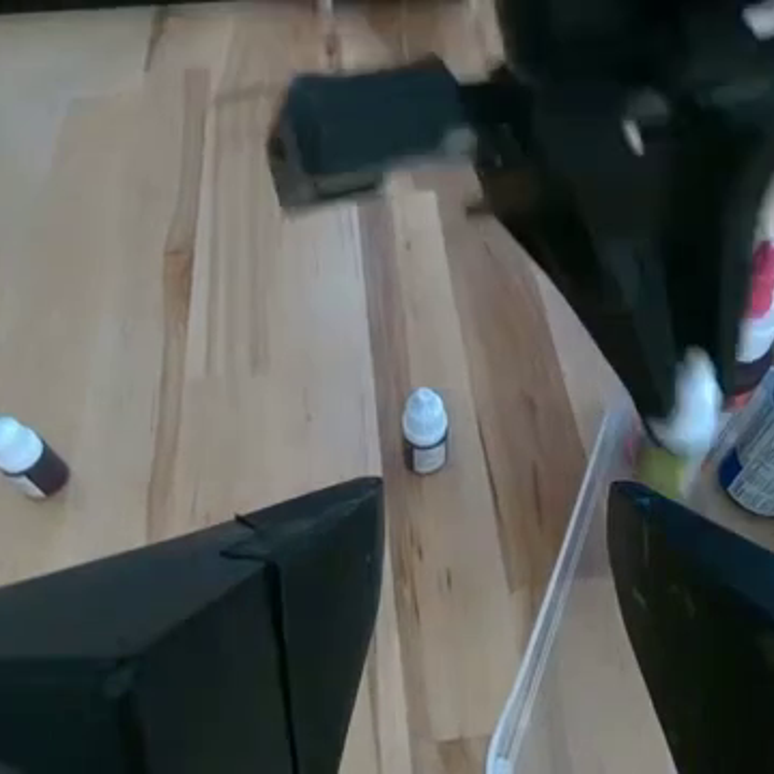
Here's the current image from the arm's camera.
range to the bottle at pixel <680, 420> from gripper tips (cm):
9.2
